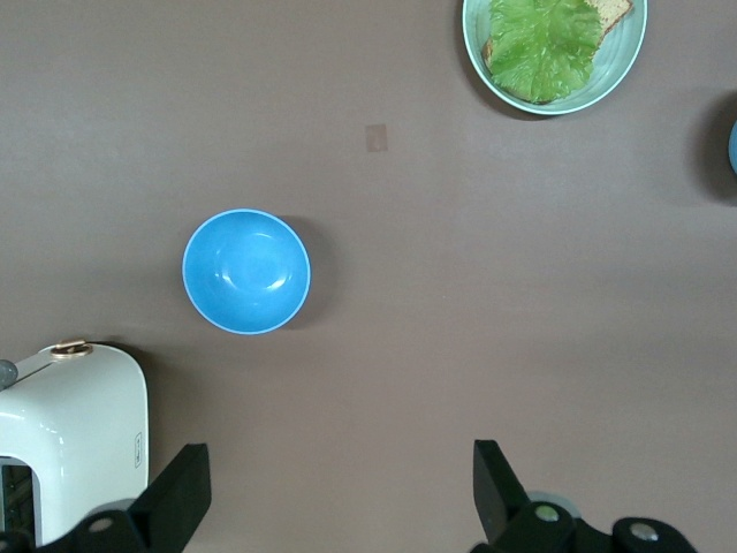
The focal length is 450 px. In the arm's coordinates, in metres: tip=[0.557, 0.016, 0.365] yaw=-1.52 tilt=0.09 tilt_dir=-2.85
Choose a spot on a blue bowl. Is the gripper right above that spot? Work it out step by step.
Blue bowl: pixel (247, 273)
Going straight down, the gripper lands at: (356, 277)
Gap right in the image ≈ -0.126 m
Gap up in the image ≈ 0.009 m
Image right, in the arm's axes = (cos(yaw), sin(yaw)) = (cos(-1.52), sin(-1.52)) = (0.051, -0.999)
Image up, in the arm's axes = (-sin(yaw), cos(yaw)) = (0.999, 0.051)
Move = gap right · image right + gap up · image up = -0.126 · (0.051, -0.999) + 0.009 · (0.999, 0.051) = (0.003, 0.126) m
Target = tip + move = (0.557, 0.016) + (0.003, 0.126) = (0.560, 0.142) m
Distance to move = √(0.003² + 0.126²) = 0.126 m
Lined up (within 0.02 m)? 0.126 ≥ 0.02, so no
